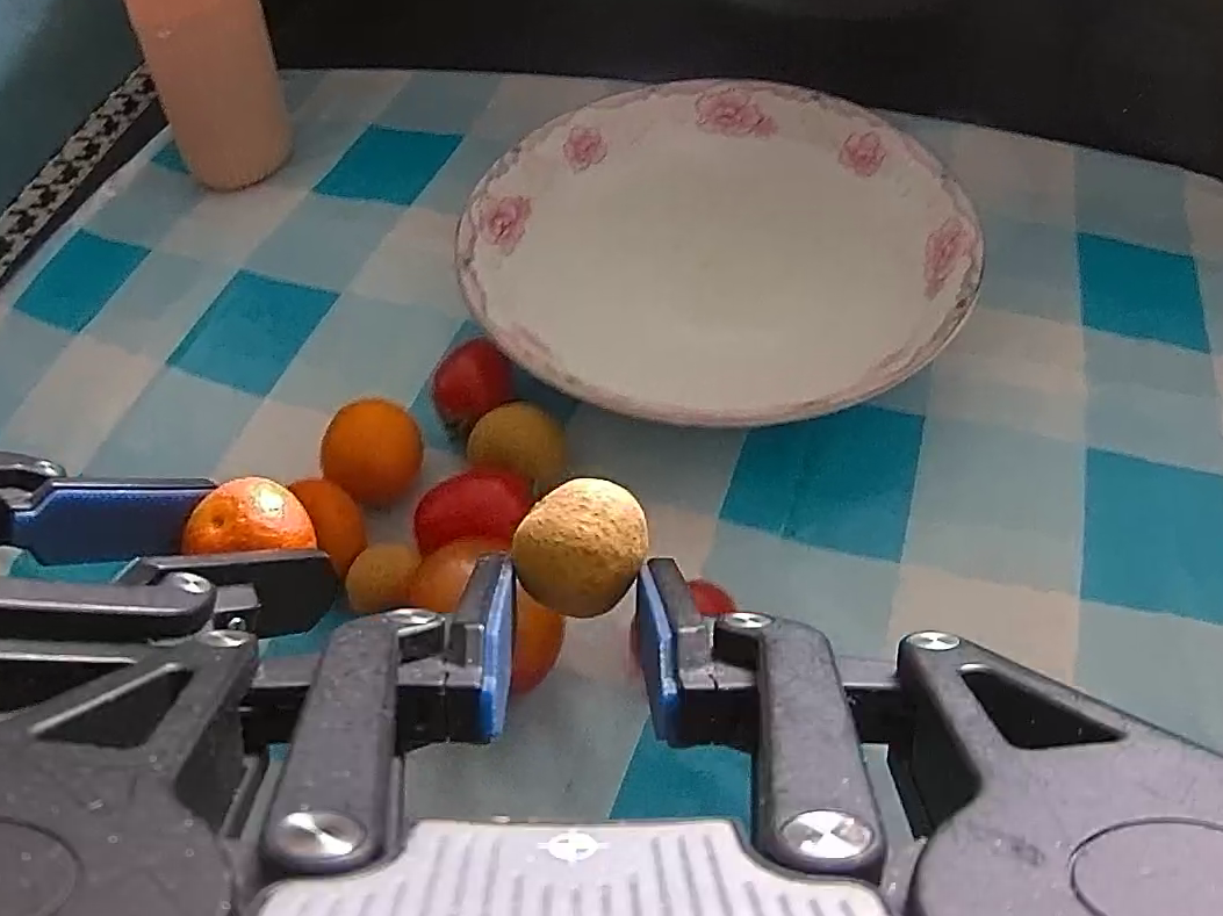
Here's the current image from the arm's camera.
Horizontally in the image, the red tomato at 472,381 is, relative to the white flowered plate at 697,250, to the left.
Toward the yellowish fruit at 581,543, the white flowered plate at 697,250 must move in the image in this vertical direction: down.
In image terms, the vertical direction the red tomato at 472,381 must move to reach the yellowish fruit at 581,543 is down.
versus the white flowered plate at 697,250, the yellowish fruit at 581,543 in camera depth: closer
